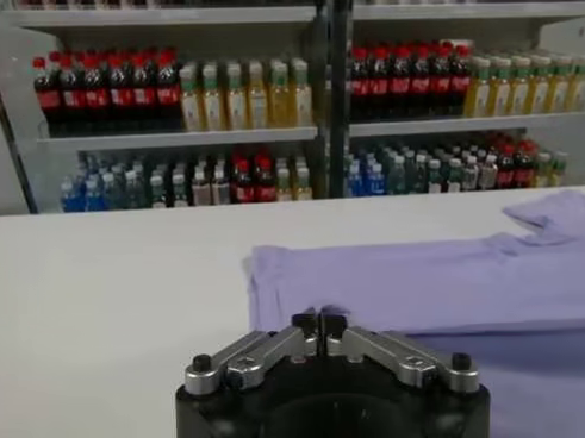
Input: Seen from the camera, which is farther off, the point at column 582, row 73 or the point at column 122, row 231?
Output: The point at column 582, row 73 is further away.
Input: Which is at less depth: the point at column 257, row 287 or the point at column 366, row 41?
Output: Pretty sure it's the point at column 257, row 287.
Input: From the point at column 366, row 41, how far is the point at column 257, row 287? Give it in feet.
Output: That's roughly 4.4 feet.
